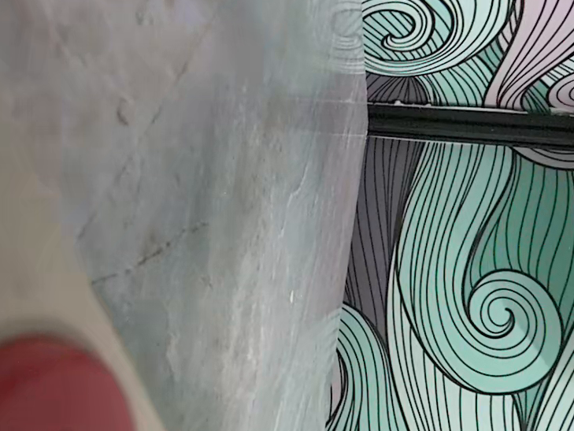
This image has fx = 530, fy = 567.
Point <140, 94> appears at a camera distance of 4.3 in.
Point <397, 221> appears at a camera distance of 26.7 in.
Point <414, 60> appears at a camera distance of 24.3 in.
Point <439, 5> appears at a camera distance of 20.8 in.
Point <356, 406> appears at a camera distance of 24.8 in.
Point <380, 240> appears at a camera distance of 26.6 in.
